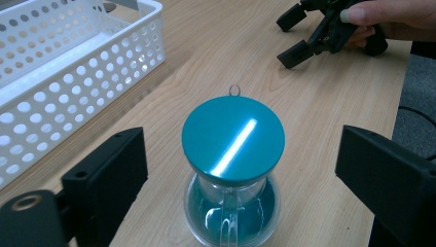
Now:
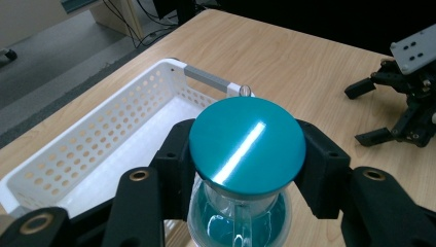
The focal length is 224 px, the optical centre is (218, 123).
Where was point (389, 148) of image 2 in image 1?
[314, 70]
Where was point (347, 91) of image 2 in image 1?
[278, 20]
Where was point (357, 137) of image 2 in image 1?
[278, 56]
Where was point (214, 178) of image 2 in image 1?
moved
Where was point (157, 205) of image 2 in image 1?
on the gripper
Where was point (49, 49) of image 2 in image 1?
hidden
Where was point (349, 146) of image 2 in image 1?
[273, 69]
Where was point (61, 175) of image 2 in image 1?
out of view
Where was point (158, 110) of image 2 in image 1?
[80, 44]
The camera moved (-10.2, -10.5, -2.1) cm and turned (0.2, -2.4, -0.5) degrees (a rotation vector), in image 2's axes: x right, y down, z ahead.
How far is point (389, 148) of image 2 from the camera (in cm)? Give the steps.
Match in image 1: (314, 70)
Lens distortion: small
With the camera's turn undone = (314, 70) rotated by (-0.2, 2.4, 0.5) degrees = (326, 71)
Shift in y = 71 - 148 = -77 px
Pixels from centre = 71 - 123 = -52 px
Depth = (focal length × move down - pixels from centre × move ahead) / shift = (224 × (-10.5) - (-52) × (-2.1)) / (-77) = (-2352 - 109.2) / (-77) = -2461.2 / (-77) = 32.0 cm
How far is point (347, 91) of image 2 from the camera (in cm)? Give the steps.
Match in image 1: (278, 20)
Lens distortion: small
With the camera's turn undone = (278, 20) rotated by (-0.2, 2.4, 0.5) degrees = (289, 20)
Shift in y = 20 - 91 = -71 px
Pixels from centre = 20 - 123 = -103 px
Depth = (focal length × move down - pixels from centre × move ahead) / shift = (224 × (-10.5) - (-103) × (-2.1)) / (-71) = (-2352 - 216.3) / (-71) = -2568.3 / (-71) = 36.2 cm
